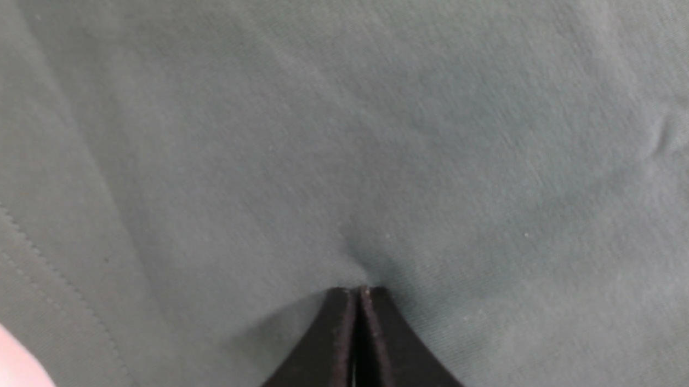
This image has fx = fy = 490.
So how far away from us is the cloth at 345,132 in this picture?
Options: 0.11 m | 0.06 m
0.11 m
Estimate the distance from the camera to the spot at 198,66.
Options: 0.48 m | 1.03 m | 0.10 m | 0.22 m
0.10 m
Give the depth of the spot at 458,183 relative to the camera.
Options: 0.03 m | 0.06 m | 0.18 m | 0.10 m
0.10 m
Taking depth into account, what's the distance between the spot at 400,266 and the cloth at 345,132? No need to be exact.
0.03 m
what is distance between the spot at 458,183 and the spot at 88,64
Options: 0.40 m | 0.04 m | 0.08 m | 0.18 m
0.08 m
